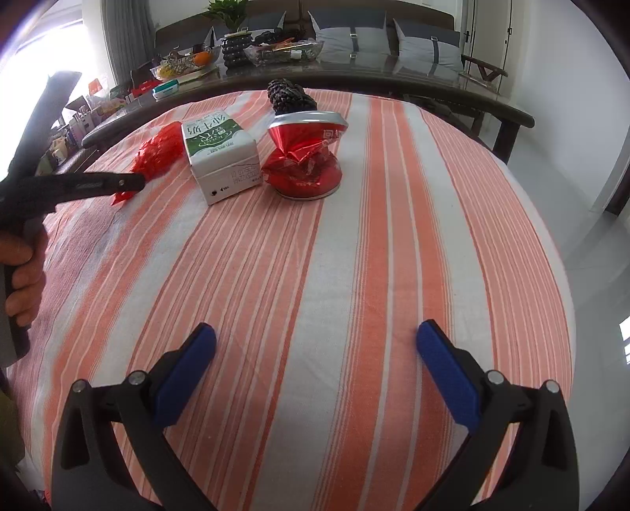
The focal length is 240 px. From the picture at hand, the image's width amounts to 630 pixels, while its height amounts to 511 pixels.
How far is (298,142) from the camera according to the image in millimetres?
139

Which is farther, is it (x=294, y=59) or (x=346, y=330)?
(x=294, y=59)

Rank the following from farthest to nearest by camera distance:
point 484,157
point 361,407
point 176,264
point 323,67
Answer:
point 323,67 → point 484,157 → point 176,264 → point 361,407

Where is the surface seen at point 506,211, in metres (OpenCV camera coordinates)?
(0.173, -0.045, 0.164)

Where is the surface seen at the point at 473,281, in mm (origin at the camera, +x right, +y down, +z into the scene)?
(96, 12, 124)

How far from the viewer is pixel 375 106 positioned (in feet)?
0.96

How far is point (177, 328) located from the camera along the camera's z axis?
0.11 metres

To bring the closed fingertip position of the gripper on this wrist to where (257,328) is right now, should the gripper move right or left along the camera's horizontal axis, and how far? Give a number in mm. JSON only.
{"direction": "left", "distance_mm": 29}

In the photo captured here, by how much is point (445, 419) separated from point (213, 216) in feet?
0.61

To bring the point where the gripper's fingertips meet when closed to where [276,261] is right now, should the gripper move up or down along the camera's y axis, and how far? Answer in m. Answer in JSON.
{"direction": "up", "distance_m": 0.036}

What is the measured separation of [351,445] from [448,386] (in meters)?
0.05

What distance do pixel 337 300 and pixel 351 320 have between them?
13mm

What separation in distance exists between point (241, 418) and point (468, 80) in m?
1.00

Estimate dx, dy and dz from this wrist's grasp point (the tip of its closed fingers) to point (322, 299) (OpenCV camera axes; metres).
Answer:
(0.003, -0.017, -0.007)

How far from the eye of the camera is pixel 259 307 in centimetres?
11.9

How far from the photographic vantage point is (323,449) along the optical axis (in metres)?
0.08

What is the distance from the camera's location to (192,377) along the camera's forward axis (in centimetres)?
8.1

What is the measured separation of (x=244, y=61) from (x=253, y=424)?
0.85 m

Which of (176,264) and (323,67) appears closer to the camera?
(176,264)

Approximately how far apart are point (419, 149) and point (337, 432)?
255 mm

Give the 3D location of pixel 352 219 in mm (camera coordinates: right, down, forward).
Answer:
(25, -27, 155)

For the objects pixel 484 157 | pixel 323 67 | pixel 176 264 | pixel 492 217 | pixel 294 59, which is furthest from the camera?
pixel 294 59

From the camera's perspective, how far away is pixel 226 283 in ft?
0.42

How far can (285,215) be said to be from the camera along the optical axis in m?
0.16

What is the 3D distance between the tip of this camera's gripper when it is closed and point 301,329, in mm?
19

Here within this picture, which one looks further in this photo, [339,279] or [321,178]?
[321,178]

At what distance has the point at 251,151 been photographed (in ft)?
0.49
